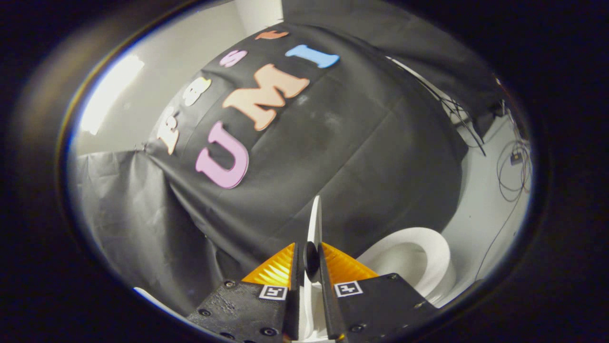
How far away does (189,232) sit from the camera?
557 mm

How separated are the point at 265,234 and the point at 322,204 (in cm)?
33.3

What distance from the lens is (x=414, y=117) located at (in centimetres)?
48.3

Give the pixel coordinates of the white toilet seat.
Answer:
(430, 247)

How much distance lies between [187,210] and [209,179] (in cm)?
27.8

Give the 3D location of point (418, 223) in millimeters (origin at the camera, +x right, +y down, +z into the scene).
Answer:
(494, 251, 521)

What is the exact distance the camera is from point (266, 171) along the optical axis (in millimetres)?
632

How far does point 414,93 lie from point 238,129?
84.4cm

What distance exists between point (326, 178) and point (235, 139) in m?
0.465

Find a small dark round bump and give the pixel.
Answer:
(310,259)

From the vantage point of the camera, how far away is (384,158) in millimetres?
533

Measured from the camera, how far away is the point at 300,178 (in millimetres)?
606

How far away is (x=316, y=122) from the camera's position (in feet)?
1.863

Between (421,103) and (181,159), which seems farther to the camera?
(181,159)

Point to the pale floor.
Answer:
(480,224)

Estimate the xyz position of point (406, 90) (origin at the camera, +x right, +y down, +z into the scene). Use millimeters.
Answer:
(430, -429, 468)

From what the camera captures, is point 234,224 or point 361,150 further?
point 234,224

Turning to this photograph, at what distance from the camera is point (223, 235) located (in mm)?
654

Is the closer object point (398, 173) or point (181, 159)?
point (398, 173)

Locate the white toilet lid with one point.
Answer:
[315, 224]

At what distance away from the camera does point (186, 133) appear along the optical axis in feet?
2.362
